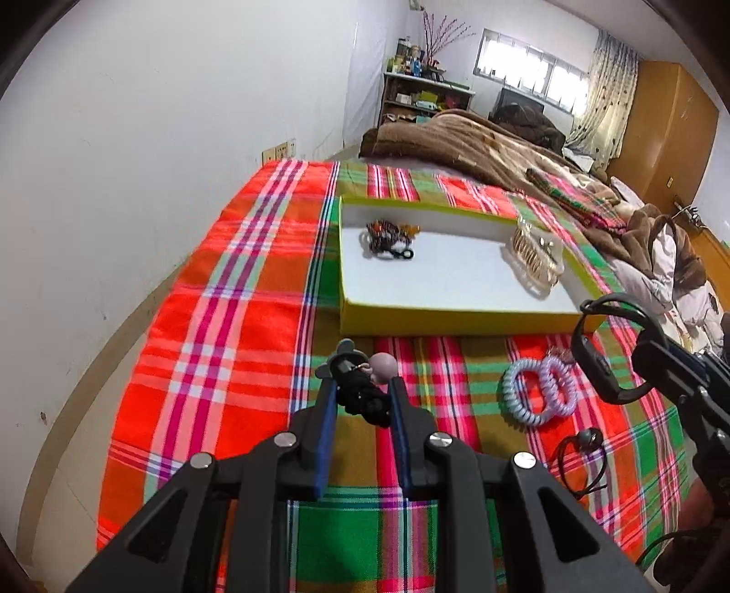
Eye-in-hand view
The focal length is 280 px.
<question>In terms of distance to the camera, which is greater: the spot at pixel column 341, row 552 or the spot at pixel column 399, row 490?</question>
<answer>spot at pixel column 399, row 490</answer>
<question>Is the distance from the camera to the spot at pixel column 486, row 150 greater than the distance to the spot at pixel column 577, row 361?</question>
<answer>Yes.</answer>
<question>Give me the depth of the spot at pixel column 402, row 313. Answer in centimetres.</question>
<answer>18.2</answer>
<question>Is the spot at pixel column 145, row 403 in excess of 30 cm from the lens?</question>
<answer>No.</answer>
